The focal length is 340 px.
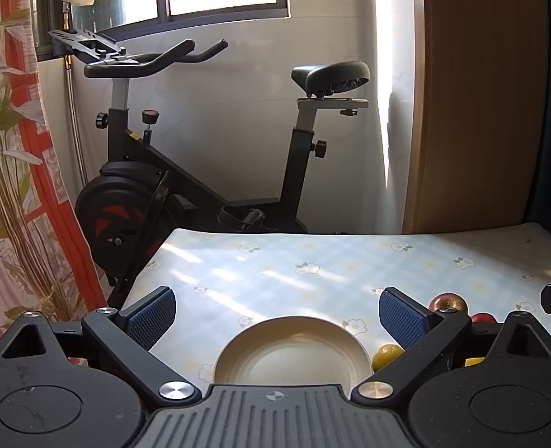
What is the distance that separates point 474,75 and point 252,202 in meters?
0.743

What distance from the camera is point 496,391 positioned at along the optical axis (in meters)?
0.050

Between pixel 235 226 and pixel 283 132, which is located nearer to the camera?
pixel 235 226

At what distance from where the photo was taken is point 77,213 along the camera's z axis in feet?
3.624

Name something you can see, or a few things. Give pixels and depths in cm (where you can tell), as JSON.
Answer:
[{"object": "yellow fruit", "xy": [388, 355]}, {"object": "apple", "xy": [447, 303]}, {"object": "cream bowl", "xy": [291, 346], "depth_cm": 45.5}, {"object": "exercise bike", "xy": [193, 187], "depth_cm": 104.1}]

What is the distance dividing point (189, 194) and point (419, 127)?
725mm

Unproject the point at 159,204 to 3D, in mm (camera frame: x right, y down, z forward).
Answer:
(-370, -61, 1031)

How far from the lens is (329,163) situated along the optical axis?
128.1 cm

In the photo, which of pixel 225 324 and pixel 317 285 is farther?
pixel 317 285

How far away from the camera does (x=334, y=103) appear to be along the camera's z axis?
892 millimetres

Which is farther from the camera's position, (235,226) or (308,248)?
(235,226)

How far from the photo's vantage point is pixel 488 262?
0.565m

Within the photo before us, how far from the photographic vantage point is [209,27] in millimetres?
1041

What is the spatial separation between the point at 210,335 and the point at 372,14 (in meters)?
1.013

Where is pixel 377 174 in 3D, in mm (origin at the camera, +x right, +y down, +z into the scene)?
(338, -161, 1075)

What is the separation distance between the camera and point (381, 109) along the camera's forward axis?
950 mm

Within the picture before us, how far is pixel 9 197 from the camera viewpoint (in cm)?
56.6

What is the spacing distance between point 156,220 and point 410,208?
2.542 feet
